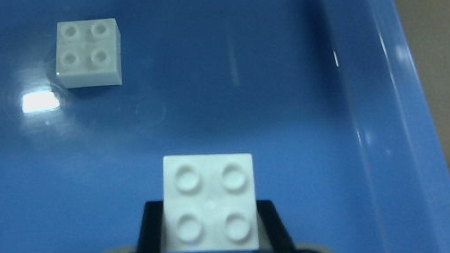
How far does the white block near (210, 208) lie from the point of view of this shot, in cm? 14.0 cm
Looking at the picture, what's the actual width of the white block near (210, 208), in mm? 31 mm
